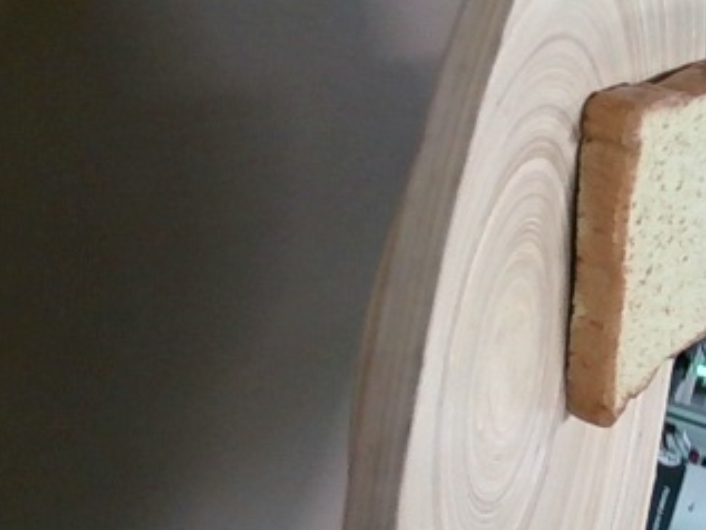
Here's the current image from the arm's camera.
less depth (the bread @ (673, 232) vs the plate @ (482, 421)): plate
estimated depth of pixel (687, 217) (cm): 26.5
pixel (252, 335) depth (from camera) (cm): 32.7
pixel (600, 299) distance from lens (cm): 25.0
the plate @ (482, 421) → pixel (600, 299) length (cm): 6.8
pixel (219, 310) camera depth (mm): 303
